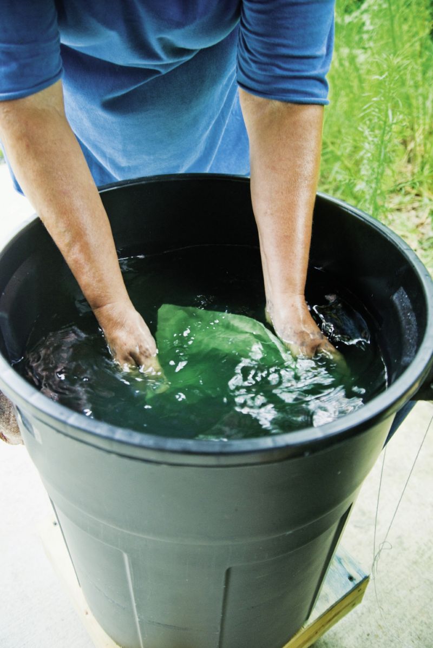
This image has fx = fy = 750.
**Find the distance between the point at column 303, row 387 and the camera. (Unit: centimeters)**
86.2cm.

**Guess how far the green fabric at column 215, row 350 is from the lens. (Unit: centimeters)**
91.1cm.

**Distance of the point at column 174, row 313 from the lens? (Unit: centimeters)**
97.7cm.

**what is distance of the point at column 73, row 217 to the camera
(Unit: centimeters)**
85.2cm.

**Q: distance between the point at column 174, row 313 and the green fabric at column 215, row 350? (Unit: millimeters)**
96mm.

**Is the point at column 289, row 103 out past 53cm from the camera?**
Yes.

